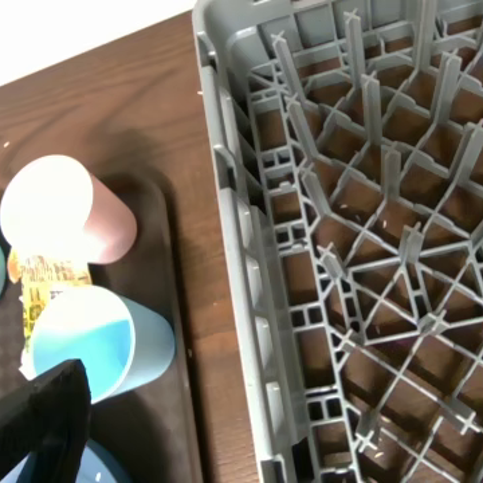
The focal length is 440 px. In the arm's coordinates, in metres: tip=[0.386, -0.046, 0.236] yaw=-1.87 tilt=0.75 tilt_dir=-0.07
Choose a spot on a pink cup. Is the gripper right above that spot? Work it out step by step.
Pink cup: pixel (67, 220)
Spot straight below the gripper: (363, 380)
Error right in the image ≈ -0.206 m
Error up in the image ≈ 0.111 m
Image right, in the arm's axes = (cos(yaw), sin(yaw)) = (cos(-1.87), sin(-1.87)) = (-0.295, -0.956)
Image up, in the arm's axes = (-sin(yaw), cos(yaw)) = (0.956, -0.295)
Move = error right × image right + error up × image up = -0.206 × (-0.295, -0.956) + 0.111 × (0.956, -0.295) = (0.167, 0.164) m
Goal = tip + move = (0.386, -0.046) + (0.167, 0.164) = (0.553, 0.118) m
Length of the move = √(0.167² + 0.164²) = 0.234 m
Lined up (within 0.02 m)? 0.234 ≥ 0.02, so no
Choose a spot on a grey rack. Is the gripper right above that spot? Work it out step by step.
Grey rack: pixel (467, 145)
Spot straight below the gripper: (363, 380)
Error right in the image ≈ 0.076 m
Error up in the image ≈ 0.142 m
Image right, in the arm's axes = (cos(yaw), sin(yaw)) = (cos(-1.87), sin(-1.87)) = (-0.295, -0.956)
Image up, in the arm's axes = (-sin(yaw), cos(yaw)) = (0.956, -0.295)
Move = error right × image right + error up × image up = 0.076 × (-0.295, -0.956) + 0.142 × (0.956, -0.295) = (0.113, -0.115) m
Goal = tip + move = (0.386, -0.046) + (0.113, -0.115) = (0.499, -0.161) m
Length of the move = √(0.113² + (-0.115)²) = 0.161 m
Lined up (within 0.02 m)? 0.161 ≥ 0.02, so no
